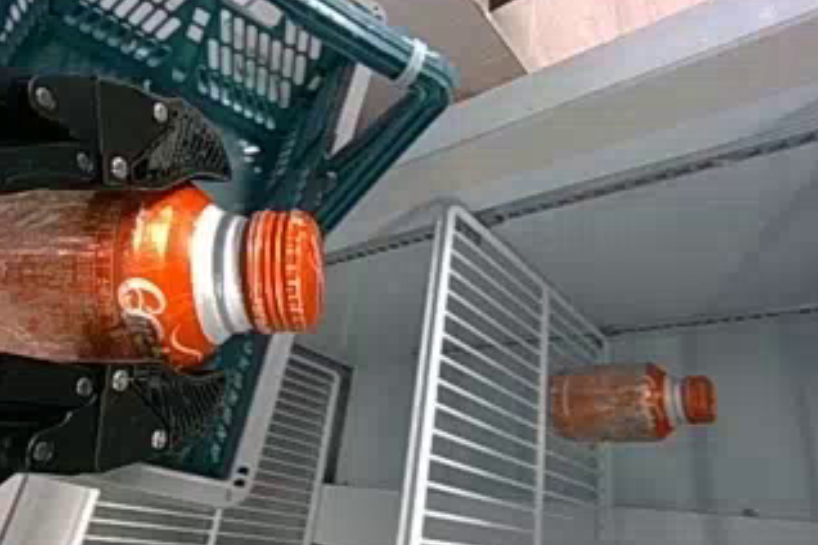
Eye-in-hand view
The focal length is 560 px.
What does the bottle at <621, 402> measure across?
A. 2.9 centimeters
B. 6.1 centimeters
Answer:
B
